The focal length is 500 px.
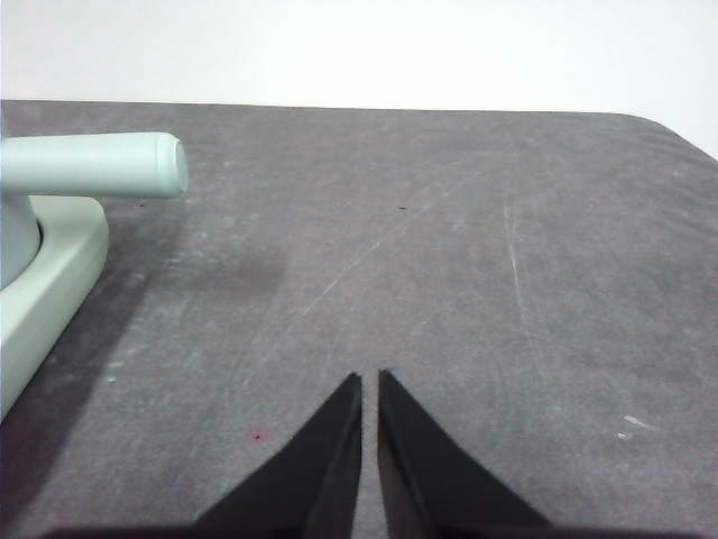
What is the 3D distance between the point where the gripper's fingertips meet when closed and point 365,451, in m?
0.133

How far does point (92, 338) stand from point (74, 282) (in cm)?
4.0

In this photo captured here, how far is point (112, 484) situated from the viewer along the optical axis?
0.223 metres

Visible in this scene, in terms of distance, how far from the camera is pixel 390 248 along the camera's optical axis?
0.392 metres

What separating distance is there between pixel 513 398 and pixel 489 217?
20.5 cm

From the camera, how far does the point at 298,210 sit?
1.432 feet

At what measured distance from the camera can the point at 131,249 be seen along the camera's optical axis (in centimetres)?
37.5

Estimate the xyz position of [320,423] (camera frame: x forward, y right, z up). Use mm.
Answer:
(94, -9, -29)

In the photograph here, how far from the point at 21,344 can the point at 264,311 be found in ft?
0.429

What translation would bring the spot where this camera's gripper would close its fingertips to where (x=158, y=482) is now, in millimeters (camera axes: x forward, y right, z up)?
(101, -93, -65)

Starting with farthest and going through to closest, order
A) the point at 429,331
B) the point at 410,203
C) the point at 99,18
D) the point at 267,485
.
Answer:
the point at 99,18, the point at 410,203, the point at 429,331, the point at 267,485

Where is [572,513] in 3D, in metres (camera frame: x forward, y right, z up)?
(0.221, 0.089, -0.107)

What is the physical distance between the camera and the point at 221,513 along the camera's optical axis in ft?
0.226

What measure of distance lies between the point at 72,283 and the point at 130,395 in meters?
0.068

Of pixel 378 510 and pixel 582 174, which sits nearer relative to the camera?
pixel 378 510

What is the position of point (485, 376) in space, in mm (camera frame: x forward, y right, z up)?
(285, 66, -61)

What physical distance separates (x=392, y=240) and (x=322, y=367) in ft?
0.482

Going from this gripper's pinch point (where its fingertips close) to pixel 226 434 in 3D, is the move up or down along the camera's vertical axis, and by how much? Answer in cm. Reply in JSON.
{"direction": "down", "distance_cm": 5.1}

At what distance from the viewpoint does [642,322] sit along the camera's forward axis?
1.087ft

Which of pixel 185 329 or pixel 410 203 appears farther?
pixel 410 203

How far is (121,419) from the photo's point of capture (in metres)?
0.251

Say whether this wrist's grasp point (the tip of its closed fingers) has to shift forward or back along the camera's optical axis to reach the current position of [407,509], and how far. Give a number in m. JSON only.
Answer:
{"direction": "back", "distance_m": 0.042}

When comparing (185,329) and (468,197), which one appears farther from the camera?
(468,197)

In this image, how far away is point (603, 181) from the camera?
0.513 metres

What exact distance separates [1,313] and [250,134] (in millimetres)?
394

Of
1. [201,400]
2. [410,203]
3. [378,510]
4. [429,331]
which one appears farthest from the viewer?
[410,203]

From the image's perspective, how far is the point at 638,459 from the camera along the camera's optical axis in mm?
245
